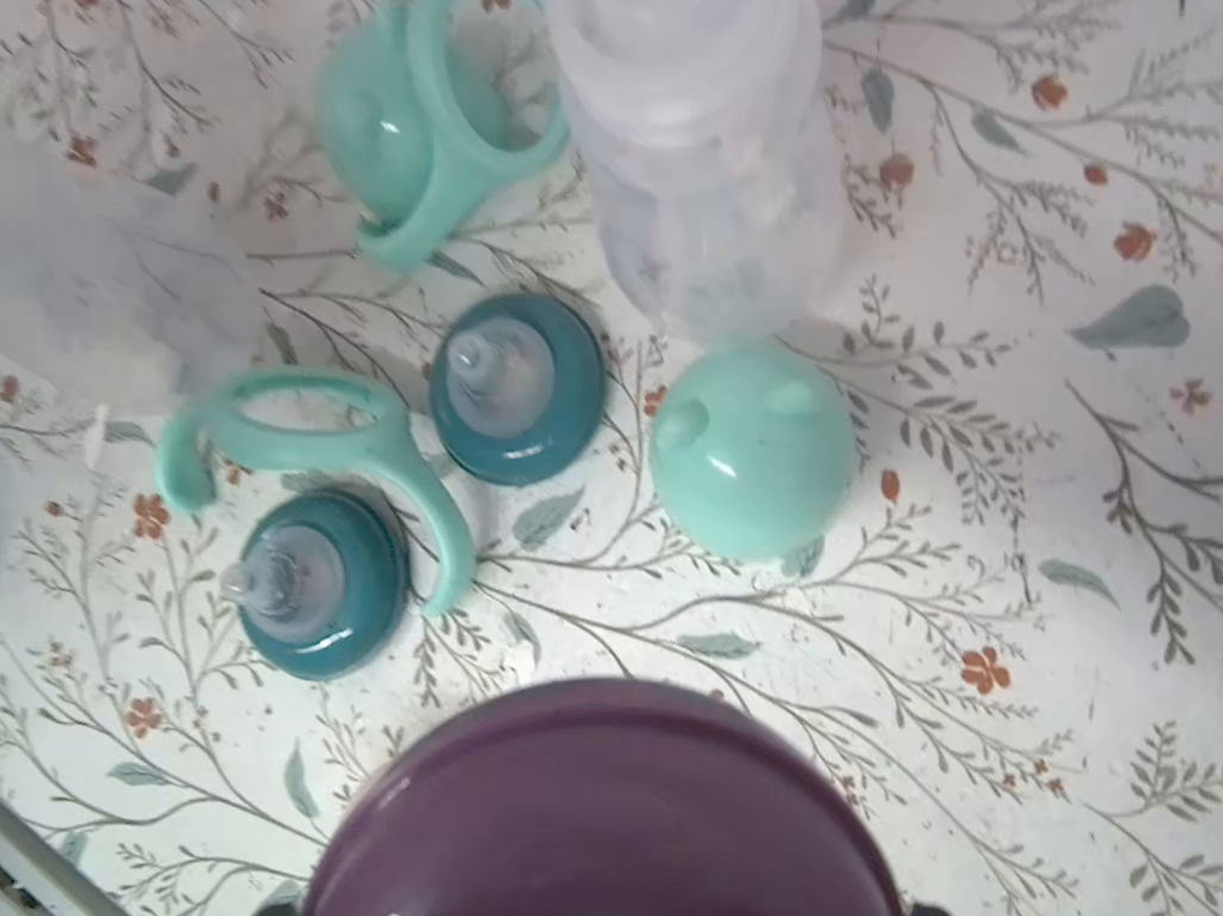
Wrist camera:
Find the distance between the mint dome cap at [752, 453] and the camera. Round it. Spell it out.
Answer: Twenty-three centimetres
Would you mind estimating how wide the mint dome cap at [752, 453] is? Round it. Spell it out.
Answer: Six centimetres
